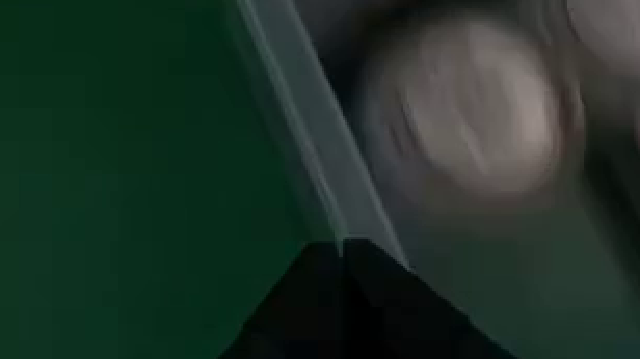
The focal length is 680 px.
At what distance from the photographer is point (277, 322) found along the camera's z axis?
7.6 cm

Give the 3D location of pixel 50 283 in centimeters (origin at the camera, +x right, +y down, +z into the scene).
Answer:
(-11.3, 4.4, 27.6)

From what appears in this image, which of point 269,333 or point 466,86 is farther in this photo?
point 466,86

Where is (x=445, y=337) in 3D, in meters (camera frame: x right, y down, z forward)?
(0.013, 0.017, 0.074)

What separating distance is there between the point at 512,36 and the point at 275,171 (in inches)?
5.19

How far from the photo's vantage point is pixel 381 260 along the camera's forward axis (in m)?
0.097

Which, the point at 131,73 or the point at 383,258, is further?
the point at 131,73

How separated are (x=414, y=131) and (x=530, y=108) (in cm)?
3.4

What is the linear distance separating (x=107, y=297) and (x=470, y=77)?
0.174 metres

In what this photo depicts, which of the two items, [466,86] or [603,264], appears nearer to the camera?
[466,86]

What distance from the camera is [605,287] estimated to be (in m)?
0.309

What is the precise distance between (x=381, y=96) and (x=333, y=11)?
0.124 ft

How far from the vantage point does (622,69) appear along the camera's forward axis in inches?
8.11

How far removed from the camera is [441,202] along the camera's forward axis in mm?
193

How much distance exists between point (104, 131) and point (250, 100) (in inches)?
2.65

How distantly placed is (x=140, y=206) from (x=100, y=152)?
0.030 m

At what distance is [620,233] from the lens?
0.311 metres

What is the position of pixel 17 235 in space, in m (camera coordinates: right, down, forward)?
(-0.129, 0.024, 0.279)

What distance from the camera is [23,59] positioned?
0.297 m

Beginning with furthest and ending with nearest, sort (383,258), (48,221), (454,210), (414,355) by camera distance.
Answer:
(48,221) → (454,210) → (383,258) → (414,355)

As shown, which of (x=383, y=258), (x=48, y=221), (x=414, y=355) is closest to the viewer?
(x=414, y=355)

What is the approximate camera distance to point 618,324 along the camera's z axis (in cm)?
30.6

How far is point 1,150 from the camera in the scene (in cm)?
28.5
